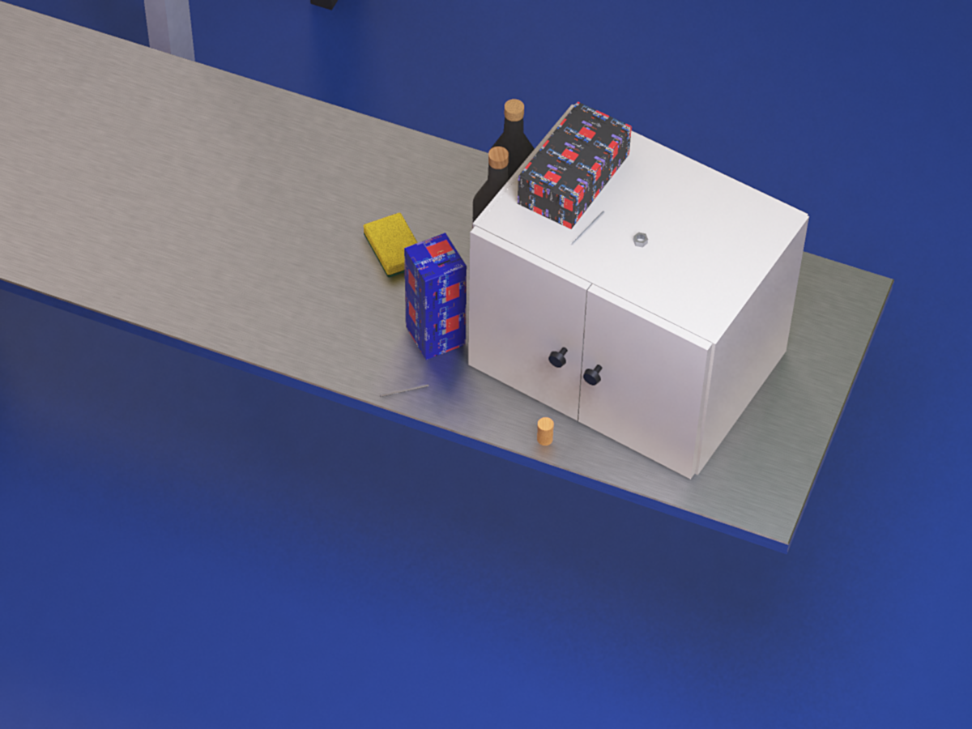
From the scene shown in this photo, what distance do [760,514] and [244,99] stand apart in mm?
1164

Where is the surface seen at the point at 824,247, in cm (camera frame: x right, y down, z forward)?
(66.1, -22.9, 524.3)

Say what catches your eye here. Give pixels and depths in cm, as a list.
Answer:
- sponge (390, 241): 429.2 cm
- cylinder (545, 431): 405.7 cm

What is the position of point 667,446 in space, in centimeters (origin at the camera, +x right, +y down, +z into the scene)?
(27.3, 12.3, 402.2)

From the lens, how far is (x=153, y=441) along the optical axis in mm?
4945

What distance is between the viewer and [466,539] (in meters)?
4.826

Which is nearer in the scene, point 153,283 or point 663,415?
point 663,415

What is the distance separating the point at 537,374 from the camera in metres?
4.083

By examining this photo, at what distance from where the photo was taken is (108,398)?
16.410 feet

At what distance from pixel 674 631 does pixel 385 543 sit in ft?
1.776

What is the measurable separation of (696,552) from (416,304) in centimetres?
95.4

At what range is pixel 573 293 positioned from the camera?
12.723 feet

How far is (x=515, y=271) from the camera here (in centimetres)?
392.1

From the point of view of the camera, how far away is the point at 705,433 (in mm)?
3985

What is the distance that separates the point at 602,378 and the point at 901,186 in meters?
1.544

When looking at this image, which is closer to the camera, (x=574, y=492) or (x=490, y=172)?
(x=490, y=172)

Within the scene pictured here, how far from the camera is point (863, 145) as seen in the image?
540.4 cm
